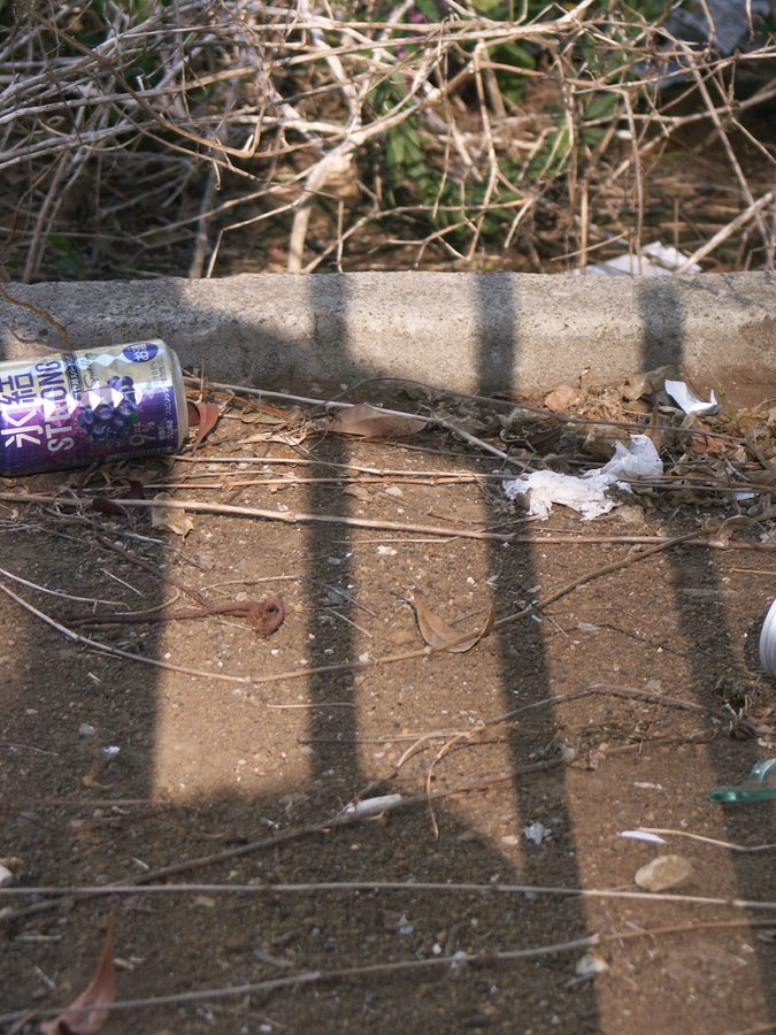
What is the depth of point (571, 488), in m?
2.584
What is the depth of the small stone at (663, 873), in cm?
172.7
